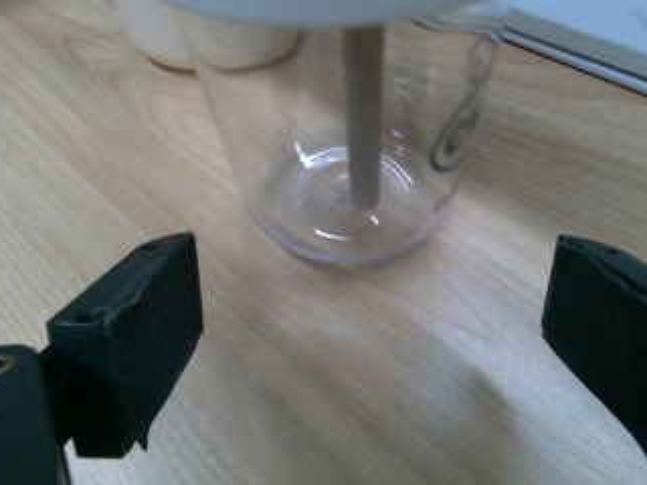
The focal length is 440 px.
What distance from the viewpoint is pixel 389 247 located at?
0.143 metres

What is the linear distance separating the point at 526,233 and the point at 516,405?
2.22 inches

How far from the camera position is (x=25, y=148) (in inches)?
7.30

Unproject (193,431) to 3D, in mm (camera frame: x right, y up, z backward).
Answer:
(-34, -50, -116)

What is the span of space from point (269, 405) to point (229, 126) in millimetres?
115

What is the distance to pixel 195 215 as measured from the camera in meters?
0.157

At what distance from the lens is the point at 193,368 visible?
0.126 meters

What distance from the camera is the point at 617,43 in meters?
0.169

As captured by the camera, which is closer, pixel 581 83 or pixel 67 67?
pixel 581 83

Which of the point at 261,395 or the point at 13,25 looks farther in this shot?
the point at 13,25

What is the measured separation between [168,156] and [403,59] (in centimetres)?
11.3

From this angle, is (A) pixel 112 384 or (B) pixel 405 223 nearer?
(A) pixel 112 384

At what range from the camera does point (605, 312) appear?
0.243 feet

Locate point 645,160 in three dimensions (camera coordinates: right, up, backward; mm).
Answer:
(118, 30, -155)

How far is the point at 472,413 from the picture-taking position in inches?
4.43

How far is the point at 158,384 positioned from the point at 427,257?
3.60 inches

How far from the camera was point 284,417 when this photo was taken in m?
0.116

